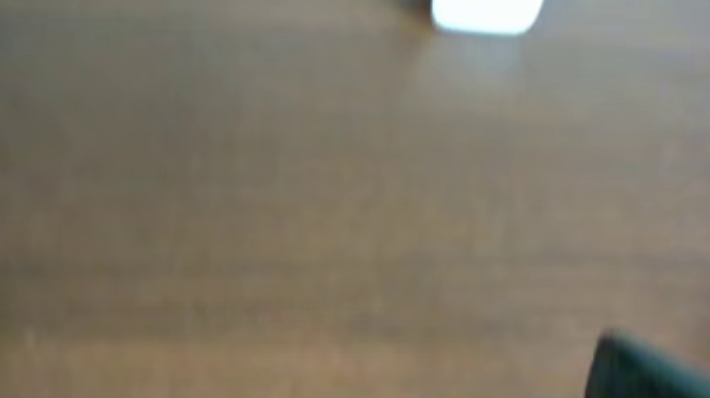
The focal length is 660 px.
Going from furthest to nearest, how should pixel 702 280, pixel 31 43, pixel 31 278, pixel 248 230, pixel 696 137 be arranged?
pixel 696 137 > pixel 31 43 > pixel 702 280 > pixel 248 230 > pixel 31 278

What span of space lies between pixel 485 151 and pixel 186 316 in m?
0.225

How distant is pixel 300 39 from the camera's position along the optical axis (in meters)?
0.488

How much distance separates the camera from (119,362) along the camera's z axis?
284 millimetres

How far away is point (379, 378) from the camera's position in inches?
12.11

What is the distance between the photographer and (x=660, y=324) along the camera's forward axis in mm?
363

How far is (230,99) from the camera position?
426 mm

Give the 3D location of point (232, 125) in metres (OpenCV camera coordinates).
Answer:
(-0.078, -0.047, 0.407)

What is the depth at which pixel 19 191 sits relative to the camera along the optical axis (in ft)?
1.107

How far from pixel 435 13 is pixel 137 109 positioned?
0.257 m

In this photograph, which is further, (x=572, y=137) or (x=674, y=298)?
(x=572, y=137)

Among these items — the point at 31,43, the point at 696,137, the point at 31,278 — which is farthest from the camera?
the point at 696,137

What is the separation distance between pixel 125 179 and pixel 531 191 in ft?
0.801

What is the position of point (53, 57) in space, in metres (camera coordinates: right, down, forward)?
(-0.208, -0.097, 0.422)

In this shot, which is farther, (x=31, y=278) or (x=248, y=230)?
(x=248, y=230)

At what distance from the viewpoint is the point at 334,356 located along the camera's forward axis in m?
0.310

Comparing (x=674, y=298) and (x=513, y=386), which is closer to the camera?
(x=513, y=386)

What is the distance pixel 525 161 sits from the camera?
437 millimetres

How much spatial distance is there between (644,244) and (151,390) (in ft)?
0.944

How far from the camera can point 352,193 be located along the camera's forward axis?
0.385 metres

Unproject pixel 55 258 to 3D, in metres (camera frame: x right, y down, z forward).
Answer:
(-0.150, 0.030, 0.313)

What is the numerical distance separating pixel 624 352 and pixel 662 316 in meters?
0.303

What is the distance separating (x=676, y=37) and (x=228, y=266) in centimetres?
46.6
